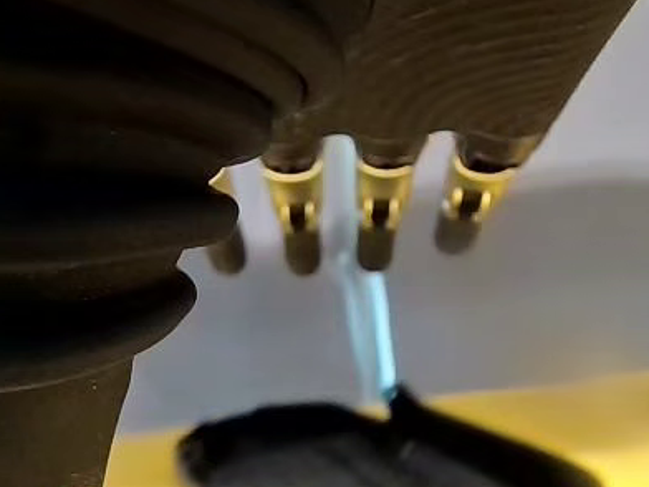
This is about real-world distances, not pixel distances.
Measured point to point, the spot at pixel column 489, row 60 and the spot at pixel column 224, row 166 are 4.7 cm apart.
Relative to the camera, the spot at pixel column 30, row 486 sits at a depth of 6.0 cm.
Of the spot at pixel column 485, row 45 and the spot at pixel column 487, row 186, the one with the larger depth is the spot at pixel column 487, row 186.
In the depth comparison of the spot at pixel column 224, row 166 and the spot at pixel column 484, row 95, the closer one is the spot at pixel column 224, row 166.
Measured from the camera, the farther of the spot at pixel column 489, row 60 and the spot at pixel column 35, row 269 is the spot at pixel column 489, row 60.
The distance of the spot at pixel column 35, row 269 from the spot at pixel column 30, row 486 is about 3.2 cm.
